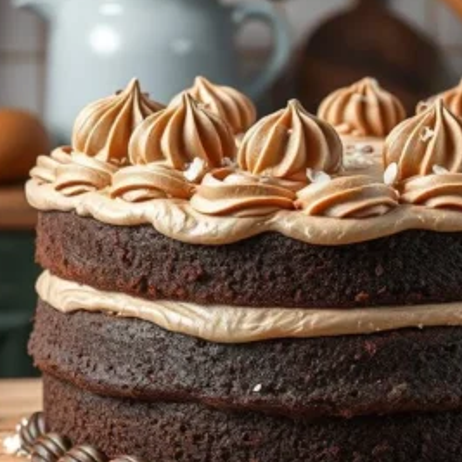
[request] Less than 12 feet between the lens and the white ceramic teapot at <142, 35>?
[reply] Yes.
[request] Less than 2 feet between the lens and the chocolate layer cake at <327, 288>?
[reply] No.
[request] Less than 3 feet between the lens and pixel <11, 308>?
[reply] No.
